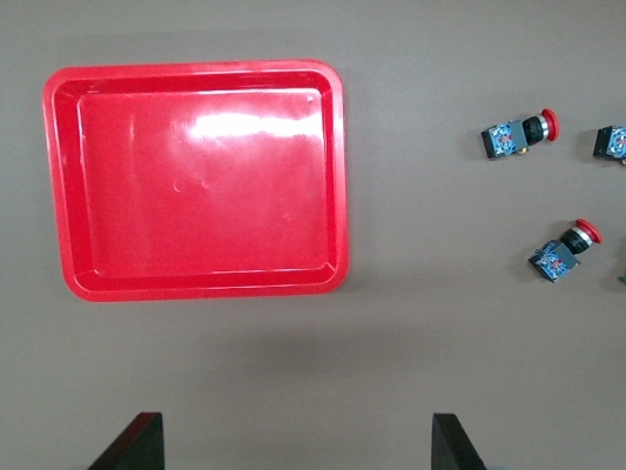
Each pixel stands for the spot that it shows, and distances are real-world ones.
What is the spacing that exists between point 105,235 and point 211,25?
27.6 cm

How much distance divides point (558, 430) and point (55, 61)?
0.770 meters

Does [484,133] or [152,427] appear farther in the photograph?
[484,133]

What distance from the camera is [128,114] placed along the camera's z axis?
1.769 ft

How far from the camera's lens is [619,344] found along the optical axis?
0.564 meters

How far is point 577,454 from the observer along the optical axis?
22.86 inches

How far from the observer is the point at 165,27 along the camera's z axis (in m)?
0.528

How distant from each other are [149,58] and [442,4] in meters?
0.340

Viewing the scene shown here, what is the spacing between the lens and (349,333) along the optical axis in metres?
0.565

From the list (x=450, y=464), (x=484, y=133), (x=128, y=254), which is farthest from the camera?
(x=128, y=254)

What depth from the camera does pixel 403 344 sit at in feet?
1.857

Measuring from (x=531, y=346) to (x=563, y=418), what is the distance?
0.368ft

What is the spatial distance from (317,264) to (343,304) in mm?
60

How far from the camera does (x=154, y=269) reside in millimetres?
558

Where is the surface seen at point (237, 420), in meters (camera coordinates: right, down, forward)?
(-0.096, 0.238, 0.580)

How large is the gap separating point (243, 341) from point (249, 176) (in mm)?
203

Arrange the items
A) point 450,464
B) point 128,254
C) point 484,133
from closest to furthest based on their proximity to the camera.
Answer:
point 450,464, point 484,133, point 128,254

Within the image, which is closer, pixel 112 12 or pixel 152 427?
pixel 152 427

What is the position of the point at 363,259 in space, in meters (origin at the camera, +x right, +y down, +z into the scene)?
(0.062, 0.030, 0.555)

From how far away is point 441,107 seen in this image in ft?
1.754

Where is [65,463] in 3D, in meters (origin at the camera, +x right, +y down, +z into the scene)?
(-0.323, 0.298, 0.589)

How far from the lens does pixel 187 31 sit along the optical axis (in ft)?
1.734

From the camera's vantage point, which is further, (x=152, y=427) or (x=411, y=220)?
(x=411, y=220)
